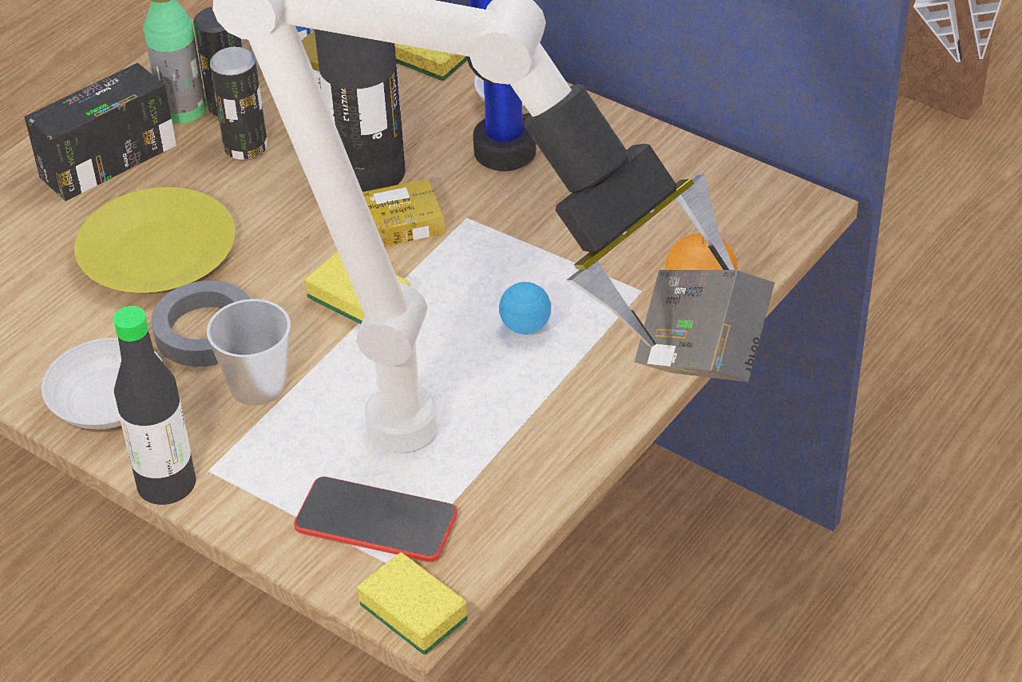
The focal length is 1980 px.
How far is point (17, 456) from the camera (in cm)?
287.1
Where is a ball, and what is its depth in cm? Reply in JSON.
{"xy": [524, 307], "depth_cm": 210.6}
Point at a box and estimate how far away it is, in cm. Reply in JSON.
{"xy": [101, 131], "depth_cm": 231.0}
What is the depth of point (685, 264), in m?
2.128
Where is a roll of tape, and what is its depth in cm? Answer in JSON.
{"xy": [184, 305], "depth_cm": 217.8}
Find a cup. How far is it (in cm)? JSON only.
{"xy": [251, 349], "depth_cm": 210.8}
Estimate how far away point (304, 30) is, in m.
2.455
